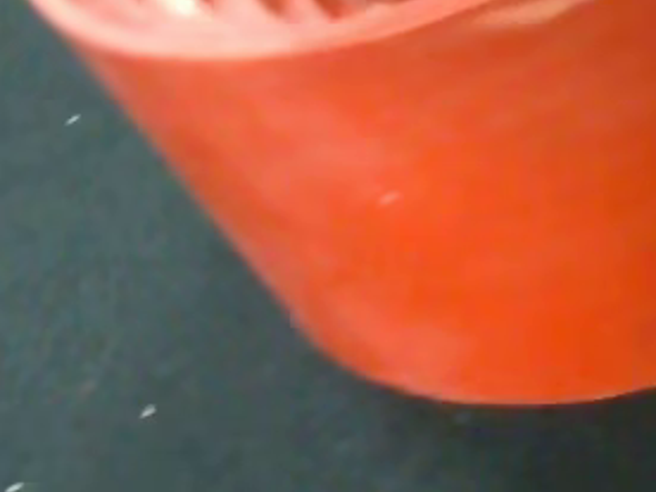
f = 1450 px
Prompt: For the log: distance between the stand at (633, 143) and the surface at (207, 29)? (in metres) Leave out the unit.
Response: 0.045

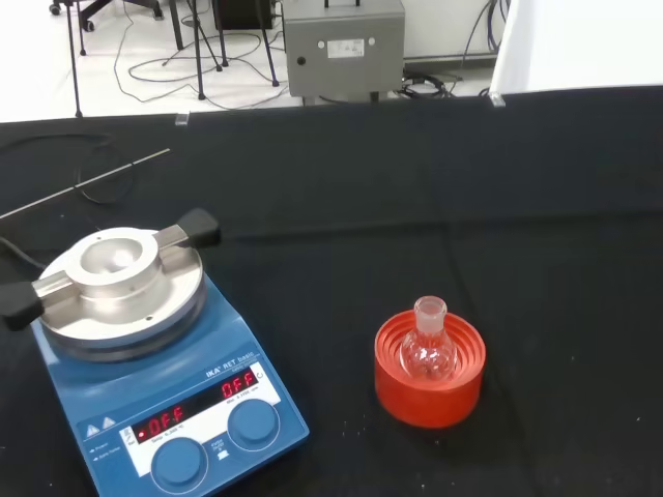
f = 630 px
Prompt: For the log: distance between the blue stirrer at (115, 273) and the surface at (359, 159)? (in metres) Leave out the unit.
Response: 0.445

